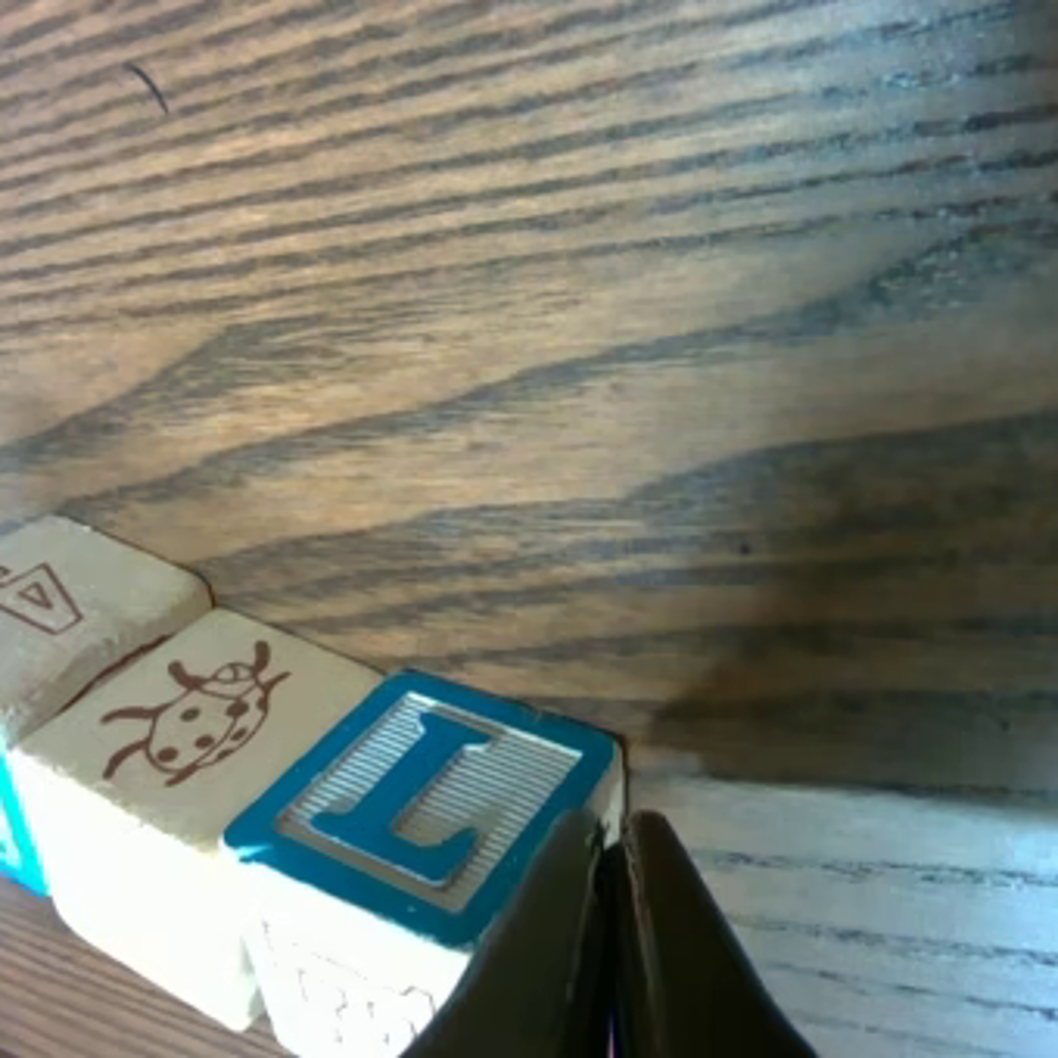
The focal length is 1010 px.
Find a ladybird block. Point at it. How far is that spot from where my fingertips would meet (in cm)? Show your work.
Where the fingertips would meet: at (605, 864), depth ~ 9.5 cm
Ladybird block: at (163, 751), depth ~ 10.7 cm
Forward = object depth - fingertip depth = 10.7 - 9.5 = 1.2 cm
Right of the fingertips ~ -4.7 cm
Down from the fingertips ~ -0.7 cm
Total distance = sqrt(forward**2 + right**2 + down**2) = sqrt(1.2**2 + (-4.7)**2 + (-0.7)**2) = 4.9 cm
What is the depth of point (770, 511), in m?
0.087
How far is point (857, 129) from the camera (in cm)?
7.1
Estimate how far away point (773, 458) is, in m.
0.085
